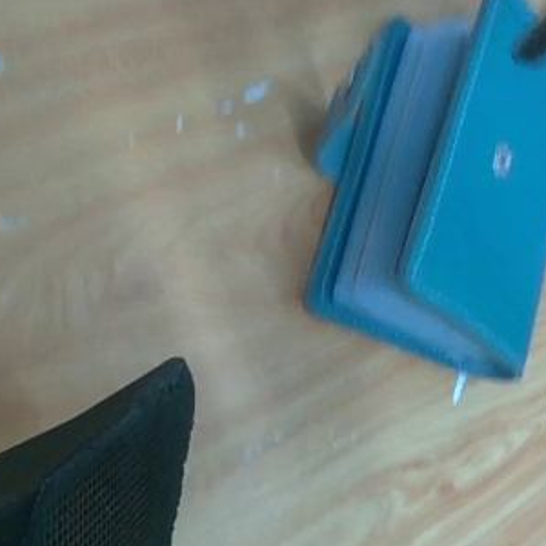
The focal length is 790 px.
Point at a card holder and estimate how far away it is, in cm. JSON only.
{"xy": [443, 155], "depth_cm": 21.1}
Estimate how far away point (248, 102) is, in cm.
23.1
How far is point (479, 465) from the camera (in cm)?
26.3
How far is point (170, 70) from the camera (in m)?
0.218
